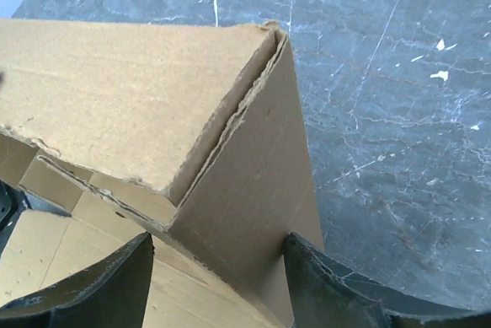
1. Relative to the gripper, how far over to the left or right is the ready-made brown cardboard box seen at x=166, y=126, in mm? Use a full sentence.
Seen from the wrist camera, the ready-made brown cardboard box seen at x=166, y=126 is offset from the fingertips by 13 millimetres left.
